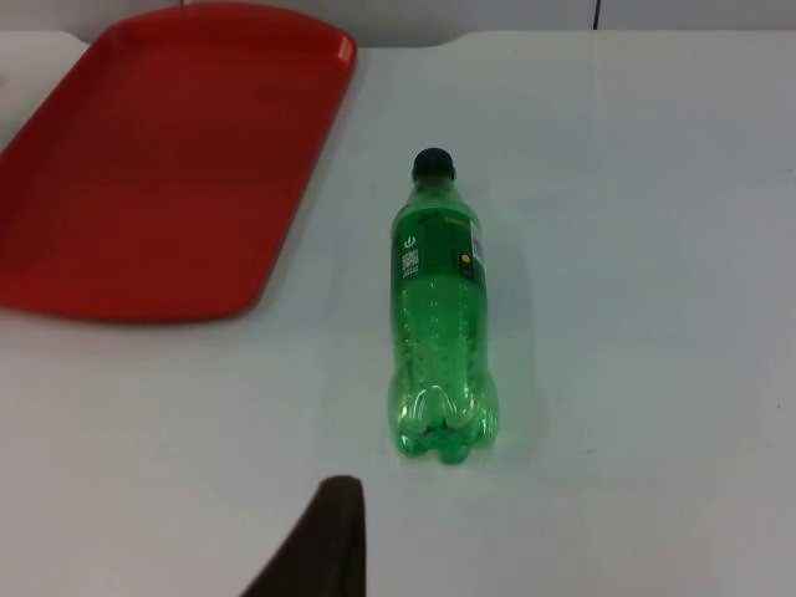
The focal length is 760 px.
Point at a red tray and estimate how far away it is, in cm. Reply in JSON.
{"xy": [153, 180], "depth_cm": 61.4}
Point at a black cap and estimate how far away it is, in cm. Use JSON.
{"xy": [432, 162], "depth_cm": 54.6}
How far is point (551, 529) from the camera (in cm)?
40.6
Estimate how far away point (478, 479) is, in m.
0.428
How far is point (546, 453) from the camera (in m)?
0.435
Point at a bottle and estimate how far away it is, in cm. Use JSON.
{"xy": [443, 397], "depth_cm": 41.7}
